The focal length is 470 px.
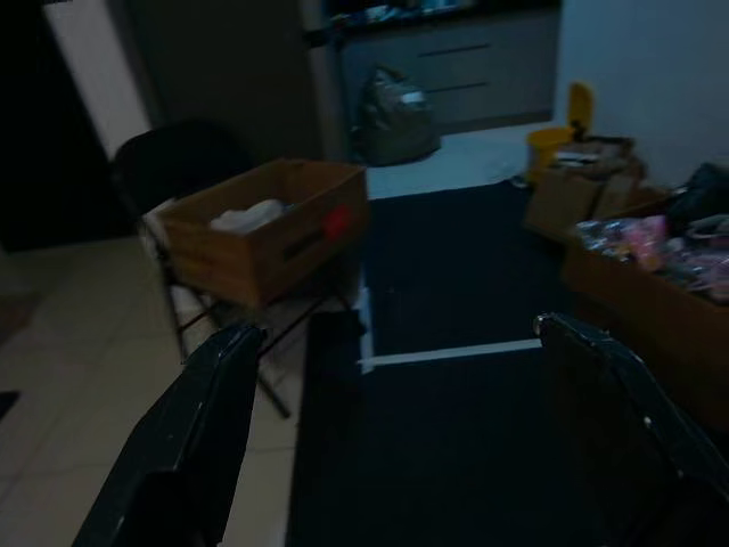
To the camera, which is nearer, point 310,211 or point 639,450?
point 639,450

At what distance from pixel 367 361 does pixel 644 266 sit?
77.6 centimetres

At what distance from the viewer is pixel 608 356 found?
84 mm

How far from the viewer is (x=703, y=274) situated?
1014 mm

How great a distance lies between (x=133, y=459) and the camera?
0.07 metres

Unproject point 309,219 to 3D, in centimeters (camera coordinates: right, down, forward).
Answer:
(-13.8, -11.7, 107.6)

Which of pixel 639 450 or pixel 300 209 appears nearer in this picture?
pixel 639 450

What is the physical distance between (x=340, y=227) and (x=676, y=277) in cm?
78.5

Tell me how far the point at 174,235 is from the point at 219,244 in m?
0.15

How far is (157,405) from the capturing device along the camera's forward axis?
7.9 centimetres

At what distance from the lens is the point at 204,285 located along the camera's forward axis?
1.09 m

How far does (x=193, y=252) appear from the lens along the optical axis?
104.7 centimetres

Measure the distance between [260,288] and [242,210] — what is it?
0.39 m

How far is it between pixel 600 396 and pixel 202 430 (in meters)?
0.07

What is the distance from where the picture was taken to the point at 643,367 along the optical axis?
0.08 meters

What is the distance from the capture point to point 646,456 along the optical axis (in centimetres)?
7.1

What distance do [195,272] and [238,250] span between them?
0.668ft

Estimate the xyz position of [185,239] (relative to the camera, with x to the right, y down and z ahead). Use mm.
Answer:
(-410, -67, 1038)

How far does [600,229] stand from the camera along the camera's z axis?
116.8cm

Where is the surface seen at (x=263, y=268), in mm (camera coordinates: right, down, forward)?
(-224, -4, 991)

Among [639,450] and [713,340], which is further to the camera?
[713,340]
